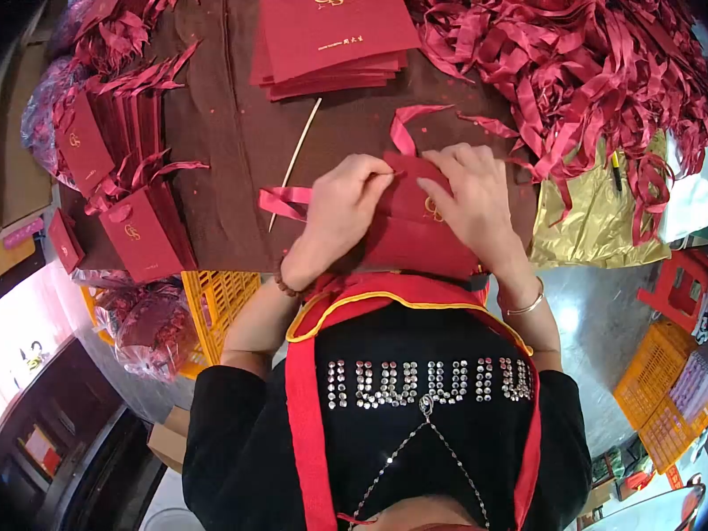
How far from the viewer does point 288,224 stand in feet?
1.116

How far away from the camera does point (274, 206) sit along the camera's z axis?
0.300 m

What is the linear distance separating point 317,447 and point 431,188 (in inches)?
9.98

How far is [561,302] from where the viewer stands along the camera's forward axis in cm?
95.9

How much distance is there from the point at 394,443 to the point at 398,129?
0.300 metres

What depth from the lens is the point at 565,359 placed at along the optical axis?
3.655 ft

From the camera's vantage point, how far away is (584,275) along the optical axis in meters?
0.883

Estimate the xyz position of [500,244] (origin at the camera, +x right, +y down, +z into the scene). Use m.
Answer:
(0.137, -0.020, 0.228)

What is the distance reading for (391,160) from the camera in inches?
11.35

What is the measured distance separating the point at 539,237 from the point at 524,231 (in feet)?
0.135

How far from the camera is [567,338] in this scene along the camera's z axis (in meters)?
1.068

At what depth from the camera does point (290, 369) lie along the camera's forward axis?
0.587ft

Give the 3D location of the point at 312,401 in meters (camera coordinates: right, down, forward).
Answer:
(-0.027, 0.087, 0.158)

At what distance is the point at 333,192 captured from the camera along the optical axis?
244 millimetres

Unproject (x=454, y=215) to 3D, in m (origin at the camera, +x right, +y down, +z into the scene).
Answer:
(0.096, -0.048, 0.247)
